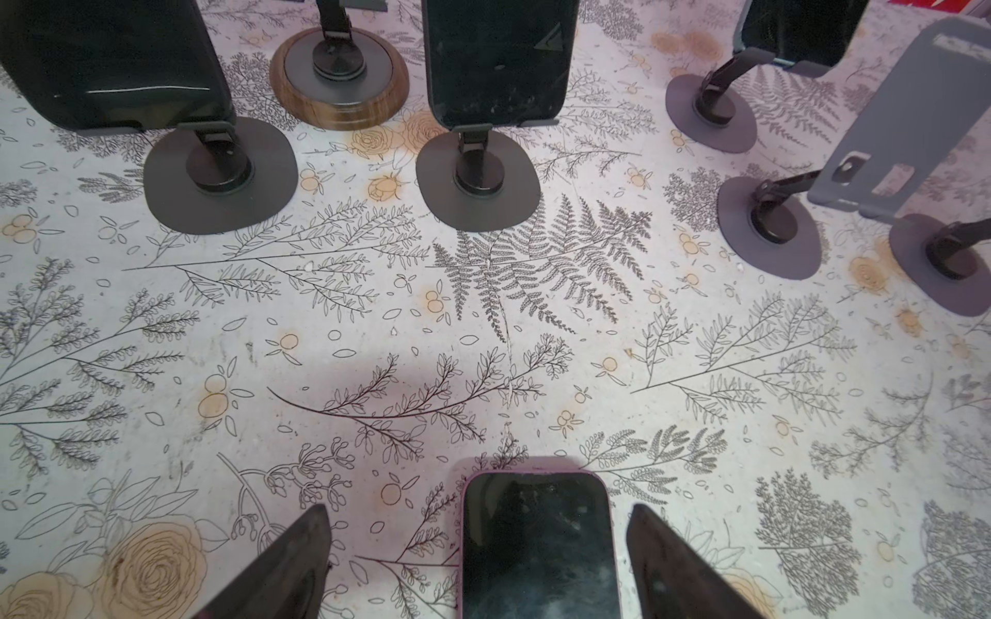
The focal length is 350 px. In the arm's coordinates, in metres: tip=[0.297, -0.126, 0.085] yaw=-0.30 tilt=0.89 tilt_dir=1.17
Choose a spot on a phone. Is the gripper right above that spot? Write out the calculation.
Phone: at (500, 46)
Going straight down, the gripper lands at: (458, 510)
Gap right in the picture ≈ 0.009 m
Gap up in the picture ≈ 0.182 m
Picture right, in the arm's axes = (cos(yaw), sin(yaw)) = (cos(-0.30), sin(-0.30)) = (0.955, -0.296)
Picture up, in the arm's axes = (-sin(yaw), cos(yaw)) = (0.296, 0.955)
Move = gap right × picture right + gap up × picture up = 0.009 × (0.955, -0.296) + 0.182 × (0.296, 0.955) = (0.062, 0.171) m
Goal = tip + move = (0.297, -0.126) + (0.062, 0.171) = (0.359, 0.045) m
Length of the move = √(0.062² + 0.171²) = 0.182 m
Lined up (within 0.02 m)? 0.182 ≥ 0.02, so no
